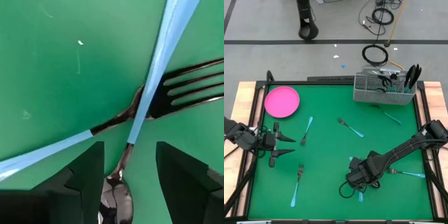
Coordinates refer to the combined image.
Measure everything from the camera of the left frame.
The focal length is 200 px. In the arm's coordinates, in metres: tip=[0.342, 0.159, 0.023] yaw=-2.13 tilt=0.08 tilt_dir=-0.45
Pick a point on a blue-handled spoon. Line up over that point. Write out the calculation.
Blue-handled spoon: pixel (161, 62)
Where the gripper would land: (128, 130)
Error right in the picture ~ 0.020 m
Error up in the picture ~ 0.044 m
Picture right, in the arm's axes = (cos(yaw), sin(yaw)) = (cos(-2.13), sin(-2.13)) = (-0.531, -0.848)
Picture up, in the arm's axes = (-sin(yaw), cos(yaw)) = (0.848, -0.531)
Move = error right * picture right + error up * picture up = 0.020 * (-0.531, -0.848) + 0.044 * (0.848, -0.531) = (0.027, -0.040) m
Goal = tip + move = (0.342, 0.159) + (0.027, -0.040) = (0.369, 0.119) m
Length of the move = sqrt(0.027**2 + (-0.040)**2) = 0.048 m
Lined up before moving (within 0.02 m)? 0.048 >= 0.02, so no
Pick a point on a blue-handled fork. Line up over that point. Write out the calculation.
Blue-handled fork: pixel (162, 103)
Where the gripper would land: (128, 130)
Error right in the picture ~ 0.022 m
Error up in the picture ~ 0.018 m
Picture right, in the arm's axes = (cos(yaw), sin(yaw)) = (cos(-2.13), sin(-2.13)) = (-0.531, -0.848)
Picture up, in the arm's axes = (-sin(yaw), cos(yaw)) = (0.848, -0.531)
Move = error right * picture right + error up * picture up = 0.022 * (-0.531, -0.848) + 0.018 * (0.848, -0.531) = (0.004, -0.028) m
Goal = tip + move = (0.342, 0.159) + (0.004, -0.028) = (0.346, 0.131) m
Length of the move = sqrt(0.004**2 + (-0.028)**2) = 0.028 m
Lined up before moving (within 0.02 m)? 0.028 >= 0.02, so no
